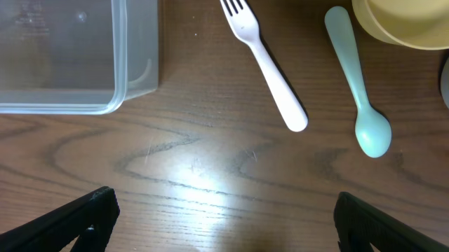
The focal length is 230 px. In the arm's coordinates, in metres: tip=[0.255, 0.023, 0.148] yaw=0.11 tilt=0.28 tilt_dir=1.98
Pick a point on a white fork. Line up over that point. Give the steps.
White fork: at (240, 17)
Where the gripper would land: (235, 132)
Offset right in the picture ≈ 0.004 m
Offset up in the picture ≈ 0.118 m
Picture right, in the arm's axes = (cos(yaw), sin(yaw)) = (cos(0.11), sin(0.11)) = (0.994, 0.110)
Picture up, in the arm's axes = (-sin(yaw), cos(yaw)) = (-0.110, 0.994)
Move = offset right × picture right + offset up × picture up = 0.004 × (0.994, 0.110) + 0.118 × (-0.110, 0.994) = (-0.009, 0.118) m
Goal = tip + move = (0.255, 0.023) + (-0.009, 0.118) = (0.246, 0.141) m
Distance to move = √((-0.009)² + 0.118²) = 0.118 m
Lined up before the move (within 0.02 m)? 0.118 ≥ 0.02, so no
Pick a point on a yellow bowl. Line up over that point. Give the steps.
Yellow bowl: at (407, 23)
Where the gripper would land: (235, 132)
Offset right in the picture ≈ 0.162 m
Offset up in the picture ≈ 0.111 m
Picture right, in the arm's axes = (cos(yaw), sin(yaw)) = (cos(0.11), sin(0.11)) = (0.994, 0.110)
Picture up, in the arm's axes = (-sin(yaw), cos(yaw)) = (-0.110, 0.994)
Move = offset right × picture right + offset up × picture up = 0.162 × (0.994, 0.110) + 0.111 × (-0.110, 0.994) = (0.149, 0.128) m
Goal = tip + move = (0.255, 0.023) + (0.149, 0.128) = (0.404, 0.151) m
Distance to move = √(0.149² + 0.128²) = 0.196 m
Lined up before the move (within 0.02 m)? 0.196 ≥ 0.02, so no
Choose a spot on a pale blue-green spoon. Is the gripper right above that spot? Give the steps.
Pale blue-green spoon: at (373, 128)
Where the gripper would land: (235, 132)
Offset right in the picture ≈ 0.141 m
Offset up in the picture ≈ 0.010 m
Picture right, in the arm's axes = (cos(yaw), sin(yaw)) = (cos(0.11), sin(0.11)) = (0.994, 0.110)
Picture up, in the arm's axes = (-sin(yaw), cos(yaw)) = (-0.110, 0.994)
Move = offset right × picture right + offset up × picture up = 0.141 × (0.994, 0.110) + 0.010 × (-0.110, 0.994) = (0.139, 0.025) m
Goal = tip + move = (0.255, 0.023) + (0.139, 0.025) = (0.394, 0.048) m
Distance to move = √(0.139² + 0.025²) = 0.141 m
Lined up (within 0.02 m)? 0.141 ≥ 0.02, so no
